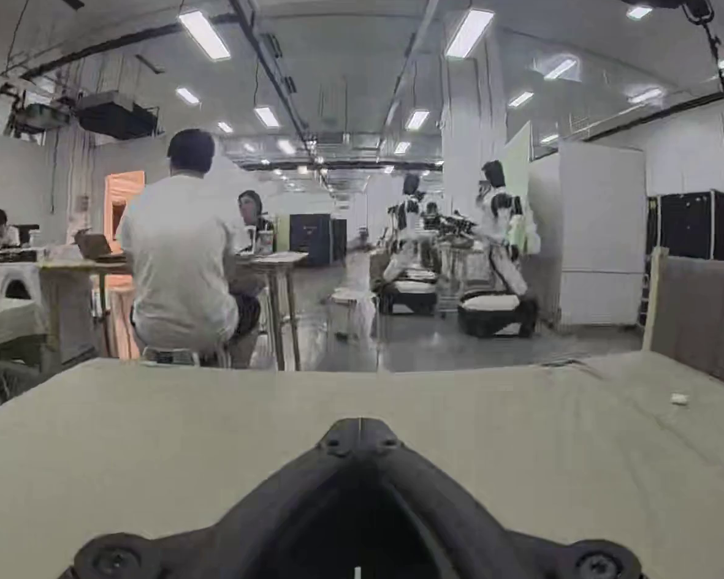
1. Where along the depth axis is point (600, 225), counting from the camera?
2.67 m
2. Measured from the camera, is point (56, 266) farther than point (450, 356)?
no
3. Does the camera see point (510, 467) at a greater distance than point (156, 516)?
yes
4. How much distance separates the camera from point (279, 362)?
1.78 m
5. What's the distance to point (346, 192) from the camera position?
8.21 m
6. how far apart point (156, 516) and point (279, 362)
1.42 m
